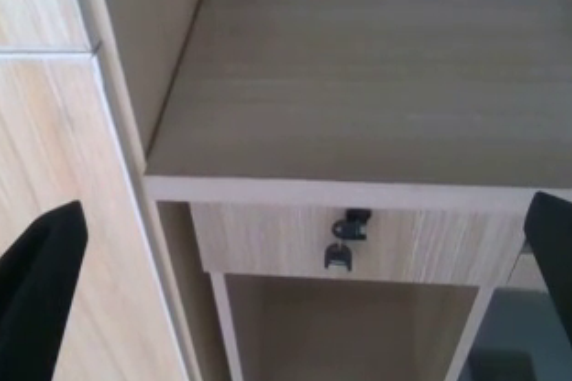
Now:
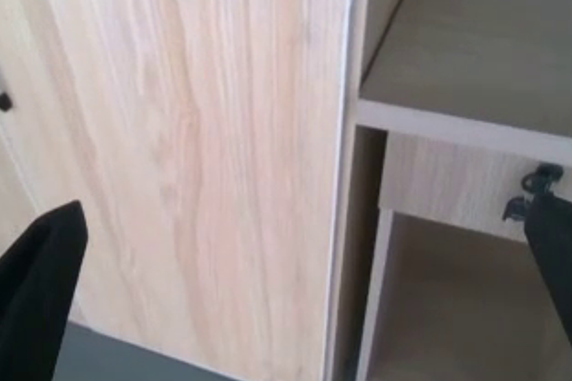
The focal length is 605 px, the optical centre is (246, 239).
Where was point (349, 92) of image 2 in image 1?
[134, 168]
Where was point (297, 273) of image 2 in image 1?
[144, 348]
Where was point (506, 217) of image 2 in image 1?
[328, 263]
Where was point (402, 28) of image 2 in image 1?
[187, 83]
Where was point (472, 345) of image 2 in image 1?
[350, 362]
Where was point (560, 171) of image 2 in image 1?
[366, 214]
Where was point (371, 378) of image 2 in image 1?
out of view
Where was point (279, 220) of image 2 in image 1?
[106, 302]
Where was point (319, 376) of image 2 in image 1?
out of view
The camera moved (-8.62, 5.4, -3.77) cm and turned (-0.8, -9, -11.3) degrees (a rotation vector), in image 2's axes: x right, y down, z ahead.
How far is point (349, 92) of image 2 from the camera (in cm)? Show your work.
Match in image 1: (134, 168)
Lens distortion: small
Corrected for the turn = (134, 168) rotated by (0.8, 9, 11.3) degrees = (246, 150)
Shift in x = 246 - 349 = -103 px
Pixels from centre = 246 - 246 = 0 px
Depth = (focal length * move right - pixels from centre * move ahead) / shift = (605 * (-8.62) - 0 * (-3.77)) / (-103) = (-5215.1 - 0) / (-103) = -5215.1 / (-103) = 50.6 cm
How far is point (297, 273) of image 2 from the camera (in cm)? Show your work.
Match in image 1: (144, 348)
Lens distortion: small
Corrected for the turn = (144, 348) rotated by (0.8, 9, 11.3) degrees = (221, 325)
Shift in x = 221 - 297 = -76 px
Pixels from centre = 221 - 246 = -25 px
Depth = (focal length * move right - pixels from centre * move ahead) / shift = (605 * (-8.62) - (-25) * (-3.77)) / (-76) = (-5215.1 - 94.25) / (-76) = -5309.35 / (-76) = 69.9 cm
